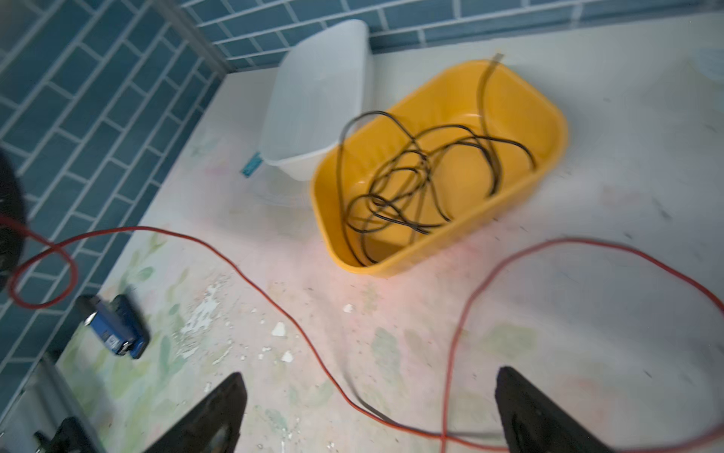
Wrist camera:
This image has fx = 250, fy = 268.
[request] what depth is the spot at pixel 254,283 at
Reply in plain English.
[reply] The distance from the camera to the spot at pixel 254,283 is 375 mm.
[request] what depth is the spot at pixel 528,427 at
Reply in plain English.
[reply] The distance from the camera to the spot at pixel 528,427 is 74 mm.
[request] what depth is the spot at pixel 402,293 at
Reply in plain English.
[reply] The distance from the camera to the spot at pixel 402,293 is 286 mm.
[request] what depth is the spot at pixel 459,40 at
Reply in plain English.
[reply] The distance from the camera to the spot at pixel 459,40 is 399 mm.
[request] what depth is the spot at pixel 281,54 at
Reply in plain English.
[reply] The distance from the camera to the spot at pixel 281,54 is 600 mm.
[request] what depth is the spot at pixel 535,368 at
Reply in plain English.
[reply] The distance from the camera to the spot at pixel 535,368 is 219 mm.
